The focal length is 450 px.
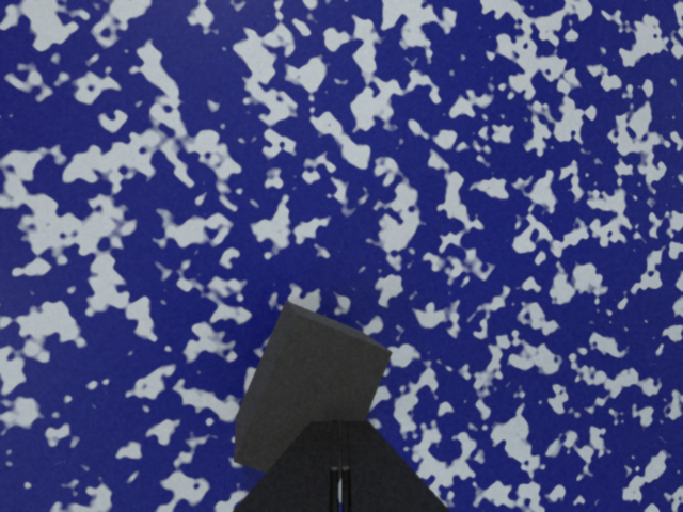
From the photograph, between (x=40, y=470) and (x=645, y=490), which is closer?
(x=40, y=470)

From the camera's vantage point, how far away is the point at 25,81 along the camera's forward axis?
138mm

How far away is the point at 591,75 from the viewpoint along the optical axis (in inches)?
7.11

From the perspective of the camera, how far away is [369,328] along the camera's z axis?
0.532ft

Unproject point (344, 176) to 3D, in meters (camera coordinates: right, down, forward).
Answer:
(0.001, -0.028, 0.160)

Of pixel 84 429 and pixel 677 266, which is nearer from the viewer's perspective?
pixel 84 429

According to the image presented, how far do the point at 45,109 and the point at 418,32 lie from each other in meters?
0.13

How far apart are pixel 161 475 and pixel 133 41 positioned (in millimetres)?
141

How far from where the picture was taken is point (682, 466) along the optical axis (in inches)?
7.56

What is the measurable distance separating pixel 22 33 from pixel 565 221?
198 mm

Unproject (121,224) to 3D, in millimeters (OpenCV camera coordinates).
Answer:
(-70, -10, 144)

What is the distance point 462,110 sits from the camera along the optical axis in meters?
0.17

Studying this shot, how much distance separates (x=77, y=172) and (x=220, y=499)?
117mm

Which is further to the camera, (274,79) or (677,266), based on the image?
(677,266)

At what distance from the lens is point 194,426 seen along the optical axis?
5.89 inches

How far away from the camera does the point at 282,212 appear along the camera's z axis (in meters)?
0.15

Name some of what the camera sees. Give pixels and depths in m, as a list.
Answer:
- block (306,384): 0.123 m

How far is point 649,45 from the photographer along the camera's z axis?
7.34 inches
